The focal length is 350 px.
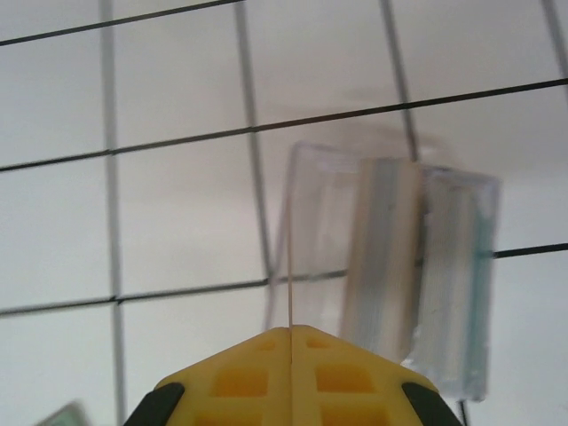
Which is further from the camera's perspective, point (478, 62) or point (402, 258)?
point (478, 62)

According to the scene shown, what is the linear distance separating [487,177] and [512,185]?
0.049ft

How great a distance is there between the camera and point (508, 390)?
192 millimetres

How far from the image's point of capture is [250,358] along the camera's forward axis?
72mm

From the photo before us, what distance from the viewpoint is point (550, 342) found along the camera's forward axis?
194 mm

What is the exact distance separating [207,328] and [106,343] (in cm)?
6.7

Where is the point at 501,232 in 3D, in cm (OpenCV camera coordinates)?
(12.9, 1.0, 20.6)

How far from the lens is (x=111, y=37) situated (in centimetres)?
25.4

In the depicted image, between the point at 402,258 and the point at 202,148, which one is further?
the point at 202,148

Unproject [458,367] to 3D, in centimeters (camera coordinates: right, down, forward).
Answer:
(7.5, 6.5, 14.9)

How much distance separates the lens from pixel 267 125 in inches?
9.11

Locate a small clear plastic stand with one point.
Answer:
(417, 266)

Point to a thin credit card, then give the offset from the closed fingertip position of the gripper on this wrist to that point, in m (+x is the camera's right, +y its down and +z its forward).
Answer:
(291, 266), offset (0.003, -0.004, 0.122)

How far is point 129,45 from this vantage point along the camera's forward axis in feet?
0.825

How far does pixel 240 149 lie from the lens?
23.0 centimetres

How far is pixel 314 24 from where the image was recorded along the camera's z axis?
9.40 inches

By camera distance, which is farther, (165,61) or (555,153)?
(165,61)

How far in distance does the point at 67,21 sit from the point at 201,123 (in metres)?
0.137

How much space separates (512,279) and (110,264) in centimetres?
24.7
